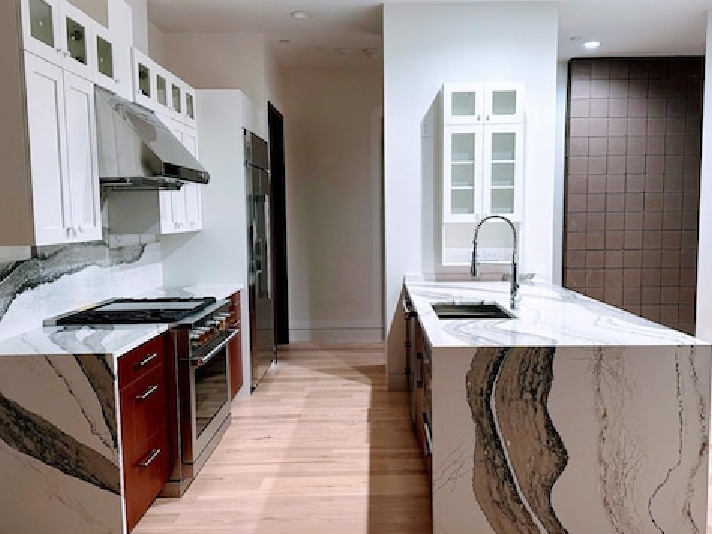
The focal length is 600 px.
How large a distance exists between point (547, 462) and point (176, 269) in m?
3.14

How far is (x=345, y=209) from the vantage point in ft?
21.3

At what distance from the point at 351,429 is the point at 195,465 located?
1060 millimetres

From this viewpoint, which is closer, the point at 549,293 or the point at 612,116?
the point at 549,293

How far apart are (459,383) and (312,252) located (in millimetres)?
4467

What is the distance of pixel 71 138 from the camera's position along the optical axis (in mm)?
2561

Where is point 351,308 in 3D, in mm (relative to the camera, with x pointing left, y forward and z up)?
(45, 6575, -456)

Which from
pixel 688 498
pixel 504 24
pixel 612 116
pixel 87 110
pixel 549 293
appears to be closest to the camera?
pixel 688 498

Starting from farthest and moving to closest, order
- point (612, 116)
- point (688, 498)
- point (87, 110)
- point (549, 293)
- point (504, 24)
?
point (612, 116)
point (504, 24)
point (549, 293)
point (87, 110)
point (688, 498)

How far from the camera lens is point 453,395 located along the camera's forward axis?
2.19 metres

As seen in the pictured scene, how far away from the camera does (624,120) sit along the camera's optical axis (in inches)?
222

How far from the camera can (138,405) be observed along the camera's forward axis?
2.52 metres

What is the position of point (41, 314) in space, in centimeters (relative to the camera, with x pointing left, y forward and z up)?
(147, 284, -22)

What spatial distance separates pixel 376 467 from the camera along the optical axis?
3.18 m

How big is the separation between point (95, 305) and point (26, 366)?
1135 mm

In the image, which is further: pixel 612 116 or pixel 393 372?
pixel 612 116

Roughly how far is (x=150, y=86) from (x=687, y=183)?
4.84 metres

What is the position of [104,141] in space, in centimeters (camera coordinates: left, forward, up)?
(117, 285, 58)

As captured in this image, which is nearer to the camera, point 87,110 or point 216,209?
point 87,110

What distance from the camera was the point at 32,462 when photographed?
226cm

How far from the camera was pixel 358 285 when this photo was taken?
654 centimetres

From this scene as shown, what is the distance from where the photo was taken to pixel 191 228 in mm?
4094

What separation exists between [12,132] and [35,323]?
949 mm
